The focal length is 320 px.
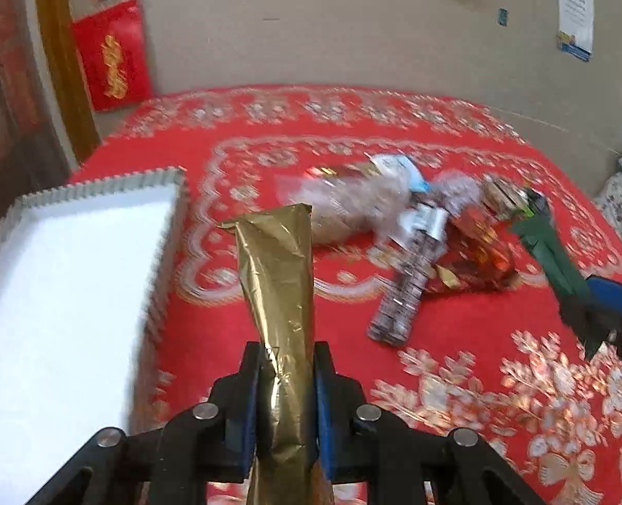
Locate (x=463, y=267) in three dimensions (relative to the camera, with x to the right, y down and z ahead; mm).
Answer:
(129, 11, 247)

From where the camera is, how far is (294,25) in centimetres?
55.2

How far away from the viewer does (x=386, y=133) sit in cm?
45.7

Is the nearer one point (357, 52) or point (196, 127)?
point (196, 127)

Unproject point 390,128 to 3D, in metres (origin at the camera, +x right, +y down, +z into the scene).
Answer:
(0.129, -0.200, 0.473)

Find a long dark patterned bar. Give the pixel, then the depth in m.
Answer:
(407, 288), 0.221 m

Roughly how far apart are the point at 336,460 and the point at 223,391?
0.129 ft

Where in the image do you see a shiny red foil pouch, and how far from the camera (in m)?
[480, 247], 0.243 m

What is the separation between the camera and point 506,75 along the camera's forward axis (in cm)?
63.5

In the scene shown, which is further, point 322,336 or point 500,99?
point 500,99

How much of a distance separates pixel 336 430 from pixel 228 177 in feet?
1.031

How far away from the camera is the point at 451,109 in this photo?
23.58 inches

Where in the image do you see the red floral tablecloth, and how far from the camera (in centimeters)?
(469, 345), 20.6 centimeters

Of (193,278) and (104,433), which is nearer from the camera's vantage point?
(104,433)

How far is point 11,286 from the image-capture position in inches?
8.14

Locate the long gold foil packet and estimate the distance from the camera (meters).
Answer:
(283, 303), 0.107 meters

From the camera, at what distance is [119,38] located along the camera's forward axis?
0.484m

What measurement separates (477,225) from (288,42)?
0.567 m

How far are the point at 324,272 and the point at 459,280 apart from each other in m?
0.109

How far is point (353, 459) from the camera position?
6.5 centimetres

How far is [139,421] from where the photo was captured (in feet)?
0.442
